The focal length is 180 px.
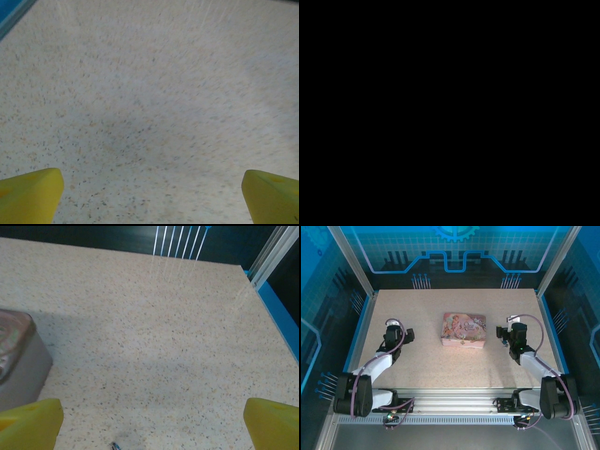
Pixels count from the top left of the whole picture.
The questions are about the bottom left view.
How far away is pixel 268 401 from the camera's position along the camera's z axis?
8.3 centimetres

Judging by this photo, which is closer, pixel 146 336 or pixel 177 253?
pixel 146 336

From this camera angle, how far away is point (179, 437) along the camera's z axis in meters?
0.212

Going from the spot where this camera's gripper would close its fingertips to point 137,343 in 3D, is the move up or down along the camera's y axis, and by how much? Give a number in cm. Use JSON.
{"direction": "up", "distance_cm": 2.8}

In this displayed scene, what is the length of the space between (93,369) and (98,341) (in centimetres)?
4.8

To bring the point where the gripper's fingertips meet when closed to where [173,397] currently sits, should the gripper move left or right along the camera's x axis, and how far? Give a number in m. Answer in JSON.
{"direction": "right", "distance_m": 0.030}

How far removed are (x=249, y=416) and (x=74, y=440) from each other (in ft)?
0.603

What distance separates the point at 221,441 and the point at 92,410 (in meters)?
0.157

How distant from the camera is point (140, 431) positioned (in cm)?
21.1

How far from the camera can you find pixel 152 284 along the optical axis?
37.8 cm

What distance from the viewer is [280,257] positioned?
417 mm

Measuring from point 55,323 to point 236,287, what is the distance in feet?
1.254

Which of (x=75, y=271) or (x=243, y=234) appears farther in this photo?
(x=243, y=234)

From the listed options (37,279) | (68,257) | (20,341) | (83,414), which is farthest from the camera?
(68,257)

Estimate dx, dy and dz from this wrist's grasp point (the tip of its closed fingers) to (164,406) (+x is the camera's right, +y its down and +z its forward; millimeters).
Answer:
(17, 50, 139)

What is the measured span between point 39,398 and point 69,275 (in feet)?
0.814

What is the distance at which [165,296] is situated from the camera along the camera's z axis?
36.0 cm

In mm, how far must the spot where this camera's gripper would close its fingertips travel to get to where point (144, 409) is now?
143

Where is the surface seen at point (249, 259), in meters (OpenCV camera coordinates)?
(0.254, -0.206, 0.463)

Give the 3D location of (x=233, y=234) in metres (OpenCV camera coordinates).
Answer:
(0.191, -0.242, 0.415)

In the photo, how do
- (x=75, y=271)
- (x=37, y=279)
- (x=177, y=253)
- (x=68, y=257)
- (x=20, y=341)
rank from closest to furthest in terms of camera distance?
(x=20, y=341), (x=37, y=279), (x=75, y=271), (x=68, y=257), (x=177, y=253)

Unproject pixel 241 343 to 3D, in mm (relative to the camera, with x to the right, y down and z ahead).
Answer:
(156, 6, 313)

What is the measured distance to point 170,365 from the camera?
0.270 meters

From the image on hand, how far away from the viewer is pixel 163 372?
260 millimetres

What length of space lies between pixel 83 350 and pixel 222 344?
0.729 ft

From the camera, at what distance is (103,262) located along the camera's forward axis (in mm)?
402

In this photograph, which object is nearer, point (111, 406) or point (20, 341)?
point (20, 341)
